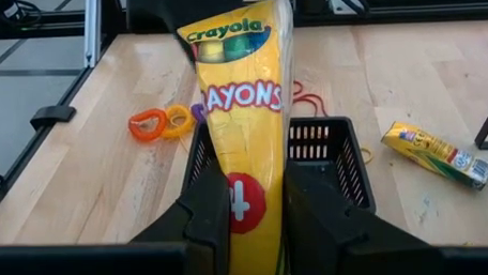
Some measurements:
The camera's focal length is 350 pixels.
Would the yellow packet at [438, 156] take up less of the picture if it were relocated to the yellow crayon pack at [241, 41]'s position?
Answer:
No
If the picture were flipped upside down, would the yellow packet at [438, 156] be below the yellow crayon pack?
Answer:
No
Placing a thin print of this photo face up on a lightbox and looking down, which side would the black basket at [324, 150] appear on: right or left?
Answer:
Right
A tray lid slides in from the camera's right side. Which is hidden last: the yellow packet at [438, 156] or the yellow crayon pack?
Answer:
The yellow crayon pack
Sliding the black basket at [324, 150] straight sideways out of the frame, which way is the shorter trip, right or left?
Answer:
Right
If the robot pushed the yellow crayon pack sideways toward the yellow packet at [438, 156], would it push to the right or left, as seen by the camera?
Answer:
Right
